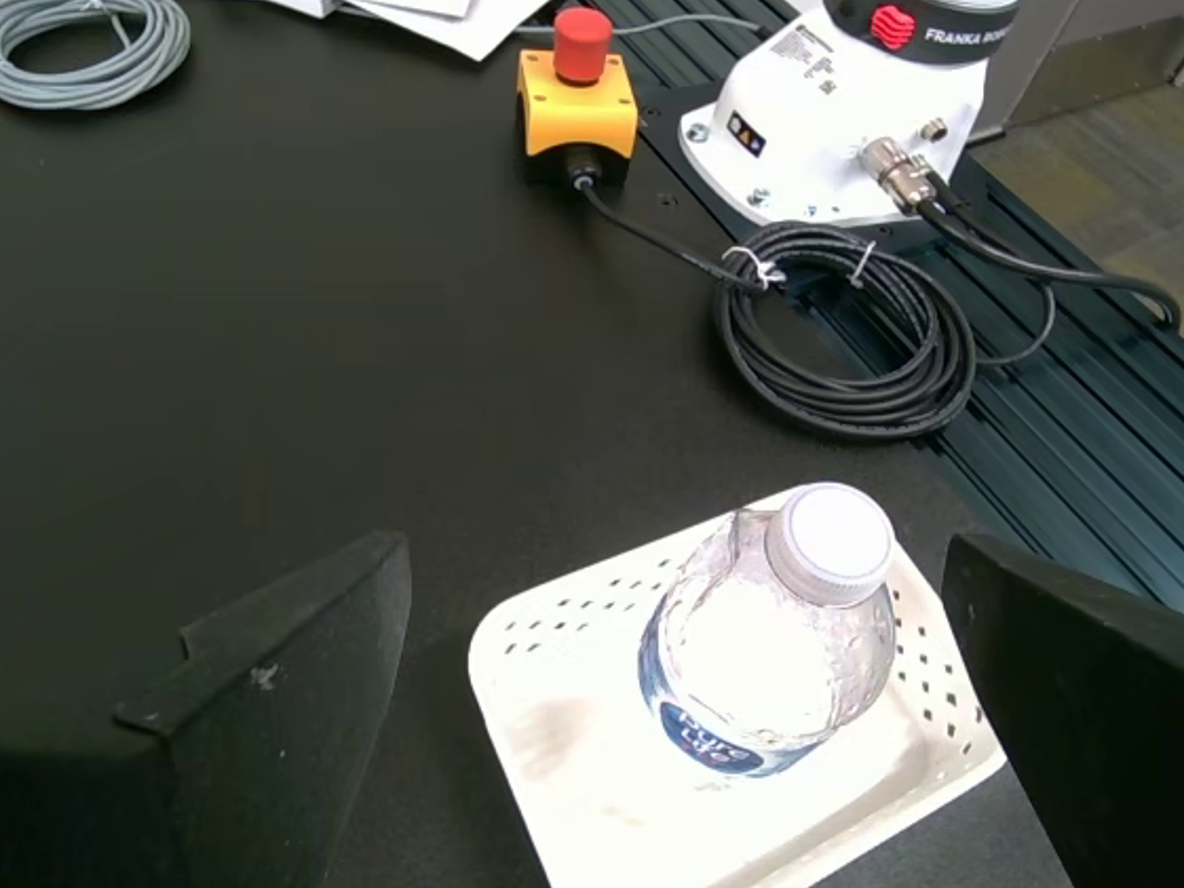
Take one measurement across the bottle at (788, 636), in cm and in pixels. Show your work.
Real span ≈ 6.1 cm
Edges: (699, 547), (863, 711)
Span in pixels = √((863 - 699)² + (711 - 547)²) = 232 px
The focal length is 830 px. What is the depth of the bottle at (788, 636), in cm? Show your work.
Depth = focal length × real span / span in pixels = 830 × 6.1 / 232 = 21.8 cm
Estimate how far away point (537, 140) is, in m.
0.537
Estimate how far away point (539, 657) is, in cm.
35.7
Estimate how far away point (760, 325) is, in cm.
51.2
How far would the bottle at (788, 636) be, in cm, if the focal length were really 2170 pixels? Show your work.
Depth = focal length × real span / span in pixels = 2170 × 6.1 / 232 = 57.1 cm
